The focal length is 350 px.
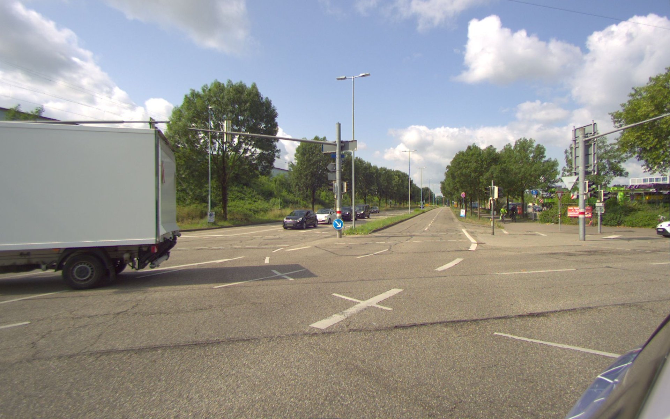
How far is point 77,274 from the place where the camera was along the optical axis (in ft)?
22.2

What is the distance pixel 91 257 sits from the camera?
6.85 metres

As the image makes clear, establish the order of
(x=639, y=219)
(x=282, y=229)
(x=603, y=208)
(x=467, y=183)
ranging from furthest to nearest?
(x=467, y=183) > (x=603, y=208) > (x=639, y=219) > (x=282, y=229)

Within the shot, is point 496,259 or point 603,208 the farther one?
point 603,208

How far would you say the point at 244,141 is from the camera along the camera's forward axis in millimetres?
32134

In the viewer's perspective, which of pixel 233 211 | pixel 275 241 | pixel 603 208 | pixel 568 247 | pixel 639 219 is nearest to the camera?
pixel 568 247

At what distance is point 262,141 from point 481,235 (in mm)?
19981

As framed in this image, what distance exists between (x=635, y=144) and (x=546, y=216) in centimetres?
1001

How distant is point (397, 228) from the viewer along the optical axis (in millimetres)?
26868

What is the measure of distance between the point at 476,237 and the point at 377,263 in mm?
12475

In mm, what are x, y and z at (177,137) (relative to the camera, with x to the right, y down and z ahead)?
(-13011, -5567, 29438)

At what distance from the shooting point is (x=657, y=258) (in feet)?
37.5

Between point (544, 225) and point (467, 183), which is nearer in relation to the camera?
point (544, 225)

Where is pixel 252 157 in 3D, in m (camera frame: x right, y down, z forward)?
(-7.99, -4.72, 35.44)

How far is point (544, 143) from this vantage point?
41.6 metres

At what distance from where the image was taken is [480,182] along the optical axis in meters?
39.7

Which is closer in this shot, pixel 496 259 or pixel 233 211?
pixel 496 259

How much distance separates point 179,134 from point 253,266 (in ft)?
79.2

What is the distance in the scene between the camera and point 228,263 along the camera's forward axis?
10900mm

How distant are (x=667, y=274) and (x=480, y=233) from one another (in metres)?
15.0

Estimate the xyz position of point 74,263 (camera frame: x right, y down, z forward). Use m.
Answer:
(-4.91, 1.07, 6.66)

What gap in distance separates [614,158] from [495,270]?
28.5 metres

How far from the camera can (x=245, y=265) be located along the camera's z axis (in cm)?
1040
